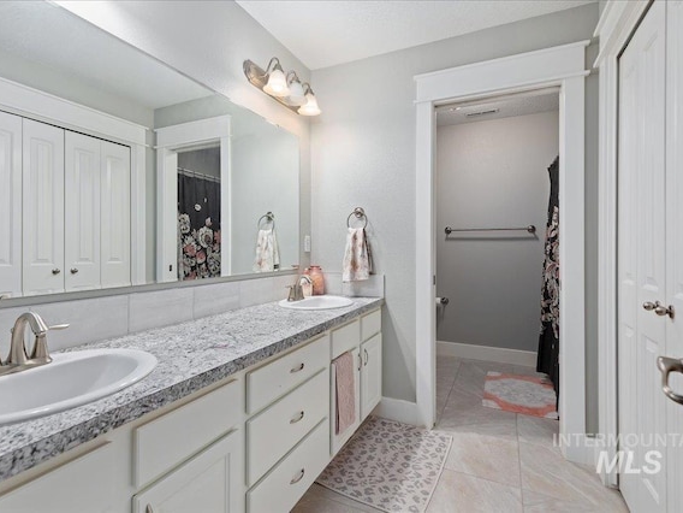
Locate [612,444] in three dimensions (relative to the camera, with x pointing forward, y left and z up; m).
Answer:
(1.74, -1.31, -0.91)

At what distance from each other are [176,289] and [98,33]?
100cm

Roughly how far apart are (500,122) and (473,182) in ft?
2.07

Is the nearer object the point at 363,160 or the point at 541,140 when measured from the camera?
the point at 363,160

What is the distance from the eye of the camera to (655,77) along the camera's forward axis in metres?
1.32

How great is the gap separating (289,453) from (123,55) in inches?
64.5

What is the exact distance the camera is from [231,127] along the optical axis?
1859 mm

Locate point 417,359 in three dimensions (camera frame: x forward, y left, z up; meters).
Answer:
(2.32, -0.50, -0.67)

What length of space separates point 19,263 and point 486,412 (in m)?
2.70

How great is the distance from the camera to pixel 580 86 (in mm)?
1952

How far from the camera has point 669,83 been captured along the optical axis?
1.22 metres

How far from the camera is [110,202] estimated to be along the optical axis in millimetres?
1247

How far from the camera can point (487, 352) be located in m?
3.63

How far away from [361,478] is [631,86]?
2196 millimetres

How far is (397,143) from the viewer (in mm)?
2358

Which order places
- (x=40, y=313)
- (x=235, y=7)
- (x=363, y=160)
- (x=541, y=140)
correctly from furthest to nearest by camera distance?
(x=541, y=140), (x=363, y=160), (x=235, y=7), (x=40, y=313)

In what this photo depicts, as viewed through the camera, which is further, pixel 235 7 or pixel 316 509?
pixel 235 7

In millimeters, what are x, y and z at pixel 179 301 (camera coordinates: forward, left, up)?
(1522, 716, -199)

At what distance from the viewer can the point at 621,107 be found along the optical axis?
171 centimetres

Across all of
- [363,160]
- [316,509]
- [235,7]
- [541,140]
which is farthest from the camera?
[541,140]

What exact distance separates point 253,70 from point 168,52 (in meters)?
0.57

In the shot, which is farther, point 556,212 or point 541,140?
point 541,140

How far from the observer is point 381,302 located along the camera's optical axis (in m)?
2.36
